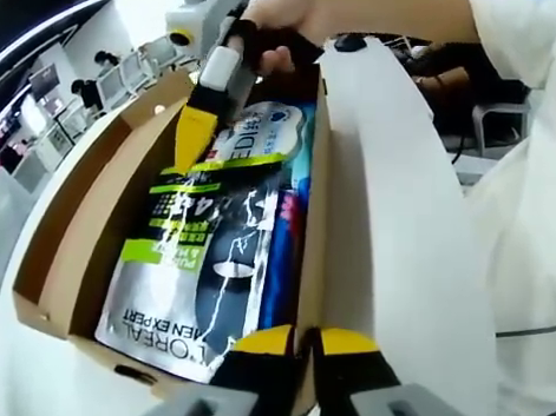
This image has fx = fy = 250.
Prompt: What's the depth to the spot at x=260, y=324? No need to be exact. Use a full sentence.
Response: The camera's distance to the spot at x=260, y=324 comes out to 5 inches.

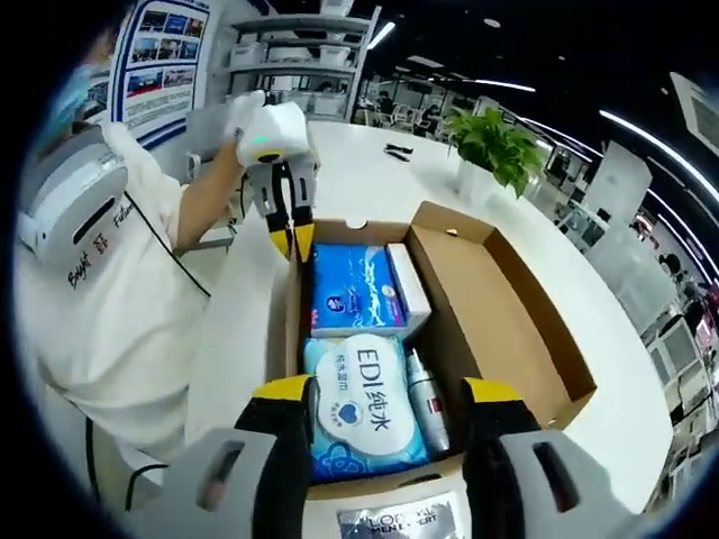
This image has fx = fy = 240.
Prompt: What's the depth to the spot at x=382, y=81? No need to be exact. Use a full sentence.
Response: The camera's distance to the spot at x=382, y=81 comes out to 163 inches.

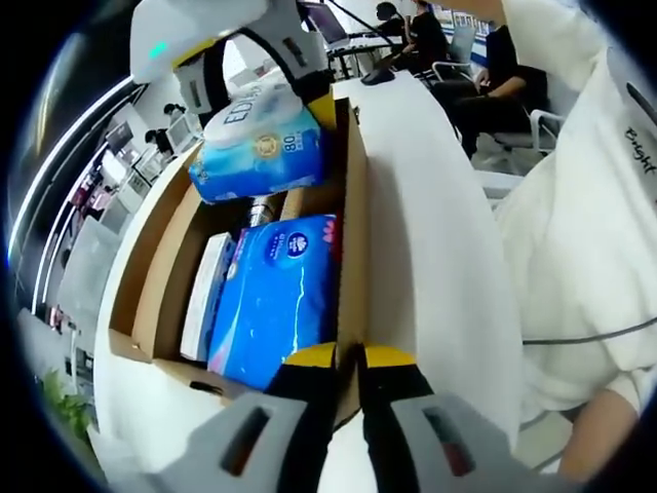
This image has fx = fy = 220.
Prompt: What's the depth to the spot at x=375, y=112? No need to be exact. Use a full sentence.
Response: The camera's distance to the spot at x=375, y=112 comes out to 14 inches.

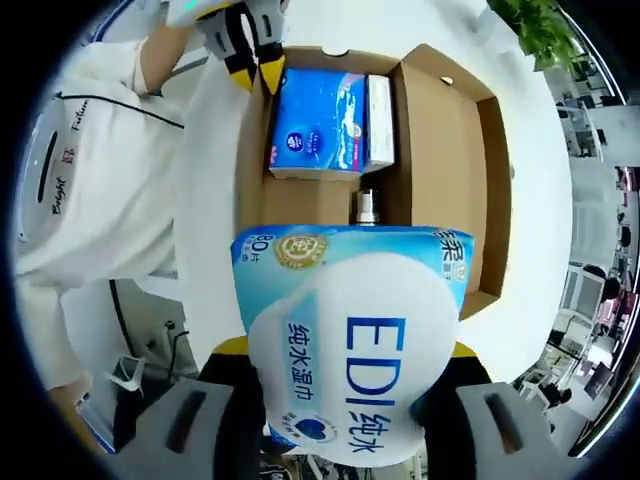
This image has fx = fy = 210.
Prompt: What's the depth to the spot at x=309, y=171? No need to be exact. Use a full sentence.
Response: The camera's distance to the spot at x=309, y=171 comes out to 8 inches.

